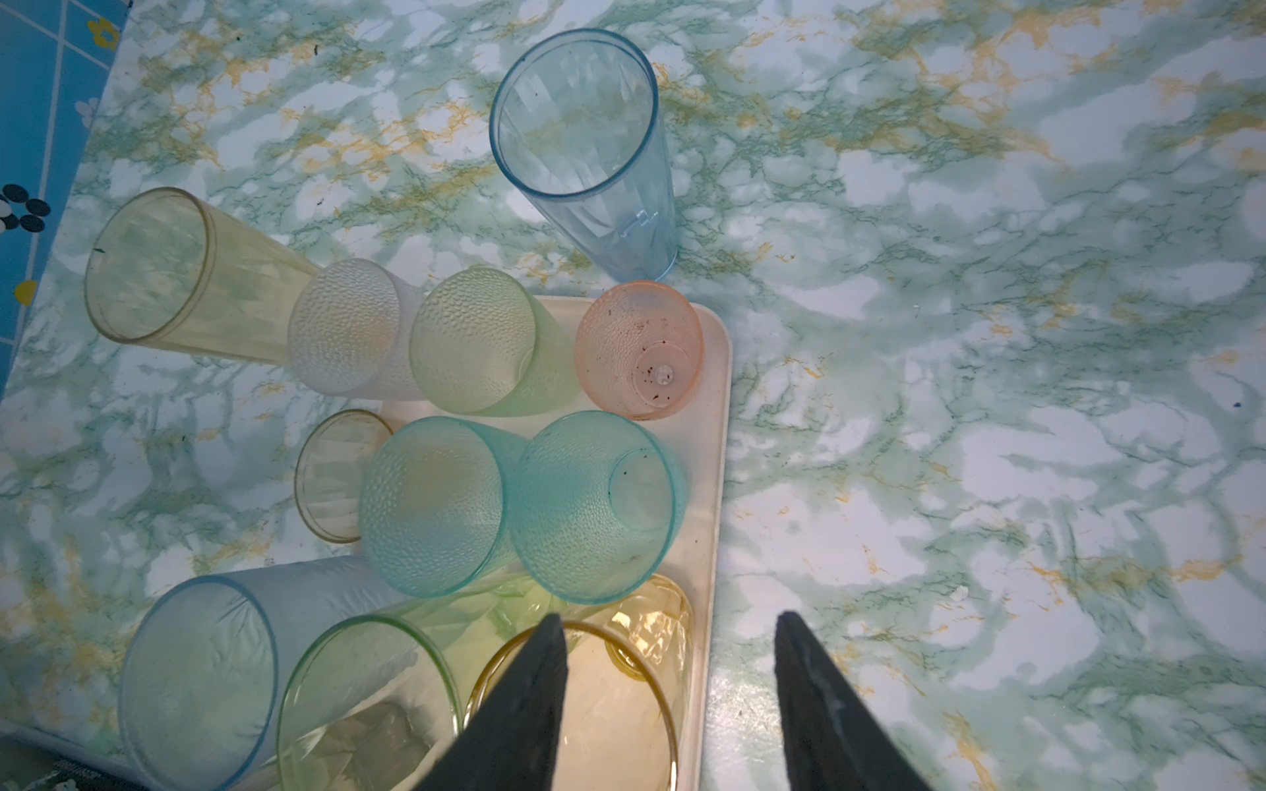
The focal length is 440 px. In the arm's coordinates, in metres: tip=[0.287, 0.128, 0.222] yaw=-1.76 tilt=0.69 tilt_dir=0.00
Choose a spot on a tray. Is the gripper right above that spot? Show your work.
Tray: at (692, 432)
Going straight down, the gripper lands at: (712, 532)
Offset right in the image ≈ -0.012 m
Offset up in the image ≈ 0.062 m
Image right, in the arm's axes = (cos(yaw), sin(yaw)) = (cos(-1.76), sin(-1.76)) = (-0.188, -0.982)
Image up, in the arm's axes = (-sin(yaw), cos(yaw)) = (0.982, -0.188)
Move = offset right × image right + offset up × image up = -0.012 × (-0.188, -0.982) + 0.062 × (0.982, -0.188) = (0.063, 0.000) m
Target = tip + move = (0.287, 0.128) + (0.063, 0.000) = (0.350, 0.128) m
Length of the move = √(0.063² + 0.000²) = 0.063 m
Lined up (within 0.02 m)? 0.063 ≥ 0.02, so no
